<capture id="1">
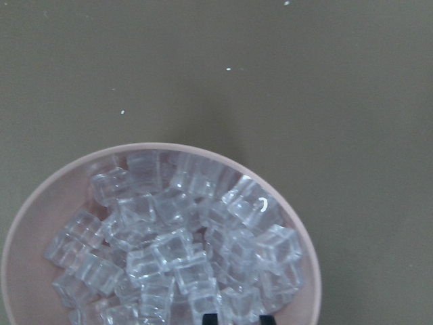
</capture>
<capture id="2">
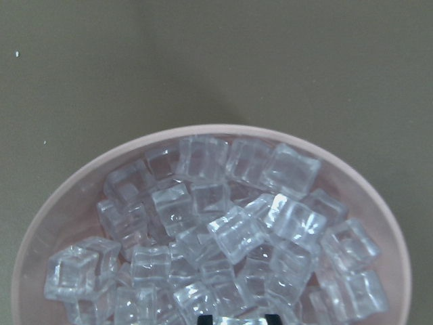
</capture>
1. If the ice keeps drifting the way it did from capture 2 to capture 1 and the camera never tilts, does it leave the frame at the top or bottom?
bottom
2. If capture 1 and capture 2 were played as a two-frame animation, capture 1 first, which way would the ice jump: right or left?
right
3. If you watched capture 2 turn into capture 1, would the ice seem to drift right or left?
left
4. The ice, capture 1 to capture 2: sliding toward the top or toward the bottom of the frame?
toward the top
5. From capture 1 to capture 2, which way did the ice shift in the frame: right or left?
right
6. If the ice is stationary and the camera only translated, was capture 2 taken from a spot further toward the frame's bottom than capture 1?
yes
